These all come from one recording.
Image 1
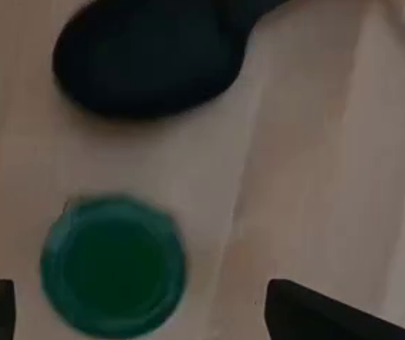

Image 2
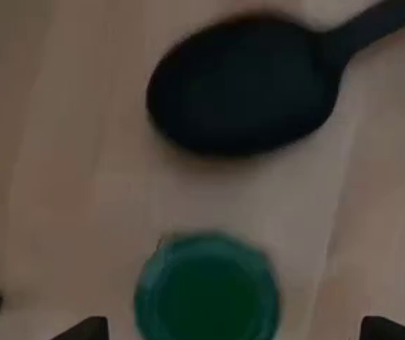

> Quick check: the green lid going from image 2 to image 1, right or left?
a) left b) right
a
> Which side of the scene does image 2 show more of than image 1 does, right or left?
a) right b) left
b
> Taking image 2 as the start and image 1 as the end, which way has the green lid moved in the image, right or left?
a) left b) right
a
